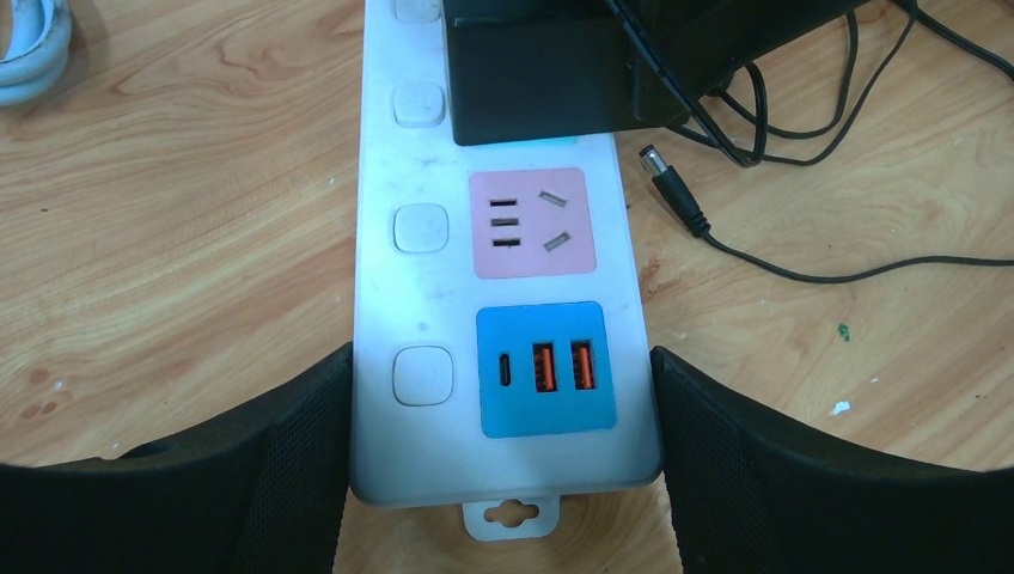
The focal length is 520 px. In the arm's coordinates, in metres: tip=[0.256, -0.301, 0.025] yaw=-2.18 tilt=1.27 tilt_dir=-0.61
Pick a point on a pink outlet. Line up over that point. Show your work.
Pink outlet: pixel (533, 242)
Spot straight below the gripper: (513, 356)
Gap right in the picture ≈ 0.005 m
Gap up in the picture ≈ 0.028 m
Picture right, in the arm's axes = (cos(yaw), sin(yaw)) = (cos(-2.18), sin(-2.18)) = (-0.572, -0.820)
Picture up, in the arm's axes = (-sin(yaw), cos(yaw)) = (0.820, -0.572)
Move = gap right × picture right + gap up × picture up = 0.005 × (-0.572, -0.820) + 0.028 × (0.820, -0.572) = (0.020, -0.020) m
New position = tip + move = (0.256, -0.301) + (0.020, -0.020) = (0.276, -0.321) m
Distance to move = √(0.020² + (-0.020)²) = 0.028 m
Lined up to begin with (within 0.02 m)? 0.028 ≥ 0.02, so no
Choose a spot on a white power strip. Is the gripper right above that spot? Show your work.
White power strip: pixel (505, 400)
Spot straight below the gripper: (513, 356)
Gap right in the picture ≈ -0.003 m
Gap up in the picture ≈ -0.015 m
Picture right, in the arm's axes = (cos(yaw), sin(yaw)) = (cos(-2.18), sin(-2.18)) = (-0.572, -0.820)
Picture up, in the arm's axes = (-sin(yaw), cos(yaw)) = (0.820, -0.572)
Move = gap right × picture right + gap up × picture up = -0.003 × (-0.572, -0.820) + (-0.015) × (0.820, -0.572) = (-0.011, 0.011) m
New position = tip + move = (0.256, -0.301) + (-0.011, 0.011) = (0.245, -0.290) m
Distance to move = √((-0.011)² + 0.011²) = 0.016 m
Lined up (within 0.02 m)? 0.016 < 0.02, so yes
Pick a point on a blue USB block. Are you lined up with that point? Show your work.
Blue USB block: pixel (547, 395)
Spot straight below the gripper: (513, 356)
Gap right in the picture ≈ 0.008 m
Gap up in the picture ≈ -0.014 m
Picture right, in the arm's axes = (cos(yaw), sin(yaw)) = (cos(-2.18), sin(-2.18)) = (-0.572, -0.820)
Picture up, in the arm's axes = (-sin(yaw), cos(yaw)) = (0.820, -0.572)
Move = gap right × picture right + gap up × picture up = 0.008 × (-0.572, -0.820) + (-0.014) × (0.820, -0.572) = (-0.016, 0.001) m
New position = tip + move = (0.256, -0.301) + (-0.016, 0.001) = (0.240, -0.300) m
Distance to move = √((-0.016)² + 0.001²) = 0.016 m
Lined up (within 0.02 m)? 0.016 < 0.02, so yes
